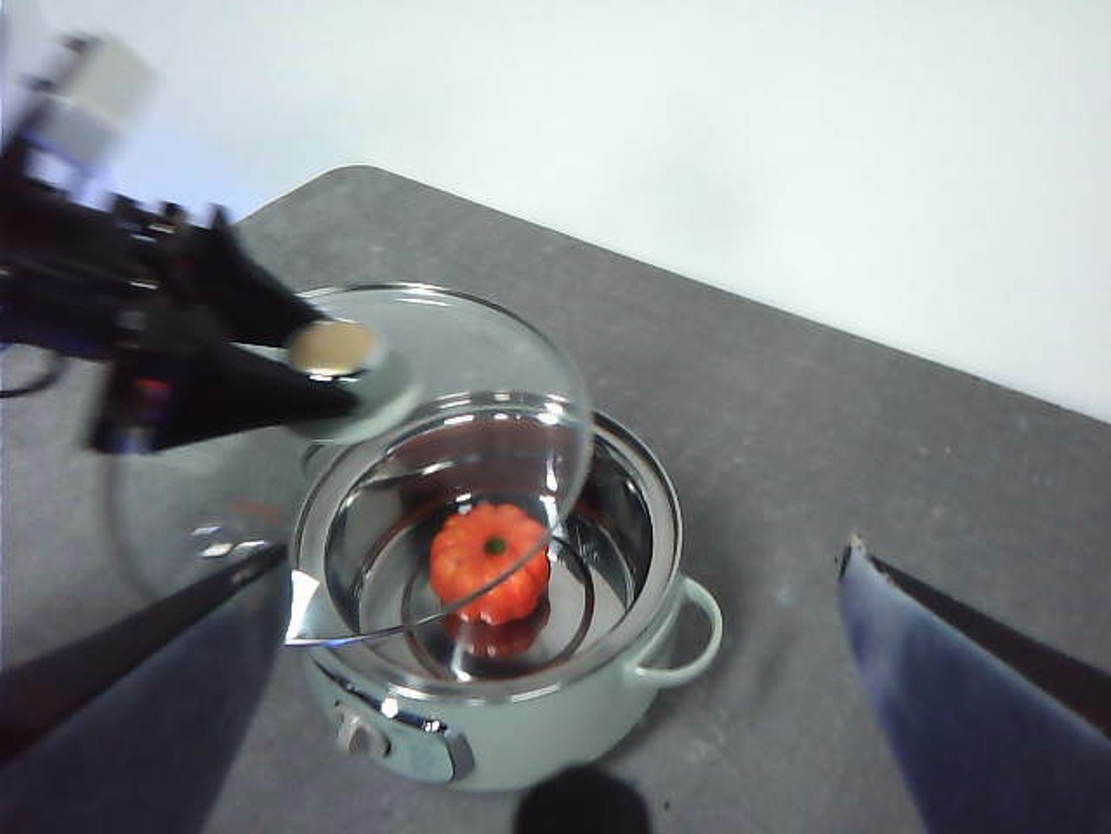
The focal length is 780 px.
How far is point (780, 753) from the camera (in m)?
0.520
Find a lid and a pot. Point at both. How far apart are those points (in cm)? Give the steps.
Lid: at (214, 520), depth: about 65.4 cm
Pot: at (441, 708), depth: about 40.5 cm
Offset in the image plane: about 23.8 cm
Depth offset = 65.4 - 40.5 = 24.9 cm
Distance = sqrt(offset in the image plane^2 + depth offset^2) = sqrt(23.8^2 + 24.9^2) = 34.4 cm
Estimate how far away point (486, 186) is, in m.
0.997
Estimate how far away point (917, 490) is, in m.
0.680
